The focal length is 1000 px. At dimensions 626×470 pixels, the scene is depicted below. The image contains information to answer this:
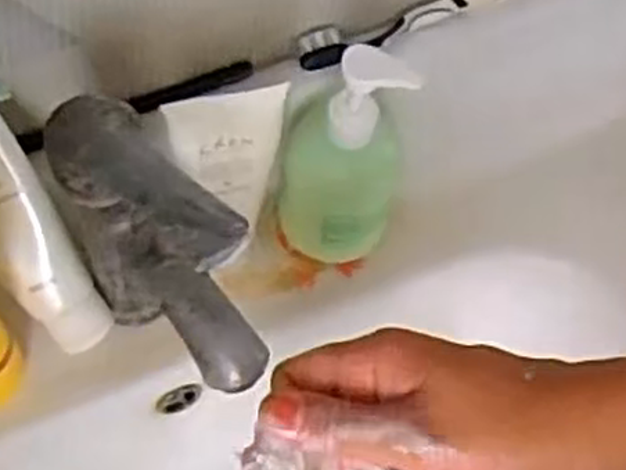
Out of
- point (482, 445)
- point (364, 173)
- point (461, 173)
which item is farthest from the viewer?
point (461, 173)

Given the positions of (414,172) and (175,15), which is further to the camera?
(414,172)

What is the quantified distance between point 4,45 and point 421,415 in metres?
0.273

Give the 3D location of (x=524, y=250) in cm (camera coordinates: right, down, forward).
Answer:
(12.8, 1.0, 61.4)

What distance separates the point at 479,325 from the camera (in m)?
0.602

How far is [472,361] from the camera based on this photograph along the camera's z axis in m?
0.373

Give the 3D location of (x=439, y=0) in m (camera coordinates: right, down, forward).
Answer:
(0.076, -0.140, 0.608)

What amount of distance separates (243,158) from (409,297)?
0.480 feet

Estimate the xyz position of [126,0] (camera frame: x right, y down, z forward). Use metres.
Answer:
(-0.092, -0.116, 0.493)

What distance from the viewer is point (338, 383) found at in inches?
14.83

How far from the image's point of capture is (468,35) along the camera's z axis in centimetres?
61.3

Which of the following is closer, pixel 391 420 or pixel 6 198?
pixel 391 420

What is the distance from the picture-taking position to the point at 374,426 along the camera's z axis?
1.173 ft

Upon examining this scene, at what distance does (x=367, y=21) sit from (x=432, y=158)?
0.297 feet

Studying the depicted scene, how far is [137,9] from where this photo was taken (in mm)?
503

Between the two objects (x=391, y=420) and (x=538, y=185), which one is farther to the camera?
(x=538, y=185)

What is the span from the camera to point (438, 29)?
0.607 meters

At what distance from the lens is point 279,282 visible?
591 millimetres

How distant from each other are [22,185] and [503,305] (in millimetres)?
291

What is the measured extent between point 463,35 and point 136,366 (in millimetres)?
278

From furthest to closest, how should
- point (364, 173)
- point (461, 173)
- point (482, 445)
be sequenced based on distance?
point (461, 173) → point (364, 173) → point (482, 445)

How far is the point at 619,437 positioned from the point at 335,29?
31.5 centimetres

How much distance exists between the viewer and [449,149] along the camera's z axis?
0.612m
